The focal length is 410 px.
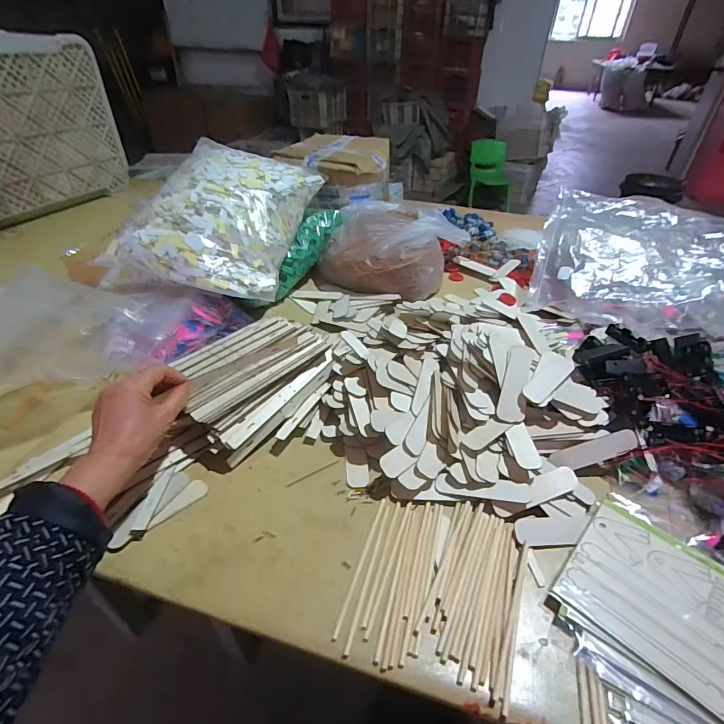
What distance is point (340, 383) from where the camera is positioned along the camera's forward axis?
0.566 metres

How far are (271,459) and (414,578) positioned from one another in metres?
0.222

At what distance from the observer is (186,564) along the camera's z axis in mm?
411

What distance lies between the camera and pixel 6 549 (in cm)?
29.8

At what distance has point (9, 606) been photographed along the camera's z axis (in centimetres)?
28.2

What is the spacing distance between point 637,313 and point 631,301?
10.3cm

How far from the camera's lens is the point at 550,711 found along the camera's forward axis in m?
0.331

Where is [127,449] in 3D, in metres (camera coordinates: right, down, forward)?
(-0.223, 0.083, 0.392)

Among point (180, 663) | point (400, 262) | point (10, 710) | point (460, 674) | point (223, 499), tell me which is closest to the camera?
point (10, 710)

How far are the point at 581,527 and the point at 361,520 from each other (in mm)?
236

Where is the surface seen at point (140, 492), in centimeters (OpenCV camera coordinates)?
(-24.8, 14.6, 46.2)

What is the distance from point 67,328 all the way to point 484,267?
77.2 cm

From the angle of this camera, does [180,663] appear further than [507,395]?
Yes

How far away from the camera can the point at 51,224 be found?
3.631 feet

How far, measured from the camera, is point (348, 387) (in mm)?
553

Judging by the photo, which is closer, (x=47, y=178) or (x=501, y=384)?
(x=501, y=384)

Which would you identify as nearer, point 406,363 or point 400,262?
point 406,363

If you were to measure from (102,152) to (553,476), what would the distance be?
142.8cm

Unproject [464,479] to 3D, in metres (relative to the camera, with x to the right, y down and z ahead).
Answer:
(0.118, 0.135, 0.474)

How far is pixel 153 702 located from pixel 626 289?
4.280 feet

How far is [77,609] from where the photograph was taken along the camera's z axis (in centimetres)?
94.4

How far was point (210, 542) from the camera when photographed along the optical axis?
1.409 feet

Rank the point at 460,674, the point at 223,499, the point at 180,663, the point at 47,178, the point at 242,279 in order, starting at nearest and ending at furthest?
the point at 460,674 → the point at 223,499 → the point at 242,279 → the point at 180,663 → the point at 47,178
